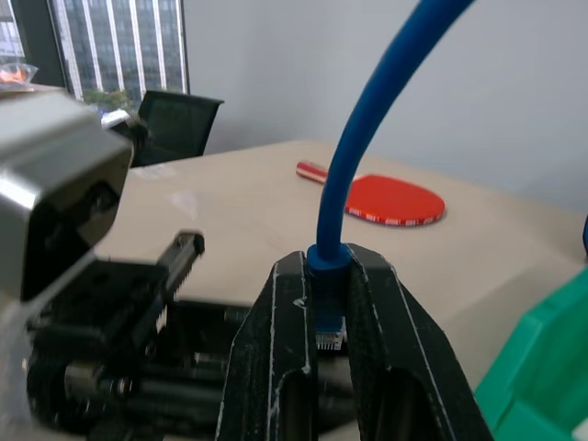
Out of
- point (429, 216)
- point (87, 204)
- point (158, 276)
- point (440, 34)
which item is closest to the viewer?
point (440, 34)

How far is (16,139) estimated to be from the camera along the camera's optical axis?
0.092 metres

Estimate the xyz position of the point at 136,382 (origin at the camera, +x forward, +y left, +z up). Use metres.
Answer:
(0.122, 0.052, -0.055)

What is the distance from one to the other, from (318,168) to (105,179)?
1.597 feet

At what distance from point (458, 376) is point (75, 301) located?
0.401 ft

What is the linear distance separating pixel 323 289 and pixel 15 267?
0.087 m

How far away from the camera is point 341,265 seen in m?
0.084

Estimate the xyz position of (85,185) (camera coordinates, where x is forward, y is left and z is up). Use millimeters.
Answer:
(106, 60, 10)

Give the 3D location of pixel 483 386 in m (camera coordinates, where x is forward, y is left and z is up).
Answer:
(0.161, -0.087, -0.074)

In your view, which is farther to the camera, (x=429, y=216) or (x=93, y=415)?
(x=429, y=216)

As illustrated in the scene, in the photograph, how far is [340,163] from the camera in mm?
71

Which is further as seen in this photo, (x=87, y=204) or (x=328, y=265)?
(x=87, y=204)

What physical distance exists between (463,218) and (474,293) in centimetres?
17.7

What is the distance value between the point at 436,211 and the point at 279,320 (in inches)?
16.88

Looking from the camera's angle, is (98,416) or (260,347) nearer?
(260,347)

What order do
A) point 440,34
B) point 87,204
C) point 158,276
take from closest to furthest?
point 440,34
point 87,204
point 158,276

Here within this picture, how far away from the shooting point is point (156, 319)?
0.142 metres

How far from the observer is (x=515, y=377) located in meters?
0.155

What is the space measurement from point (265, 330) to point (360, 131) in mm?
41

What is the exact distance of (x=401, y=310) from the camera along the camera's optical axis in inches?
2.67

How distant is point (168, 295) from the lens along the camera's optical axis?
152 millimetres

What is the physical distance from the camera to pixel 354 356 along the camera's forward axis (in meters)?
0.073

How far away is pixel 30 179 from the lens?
0.090 m
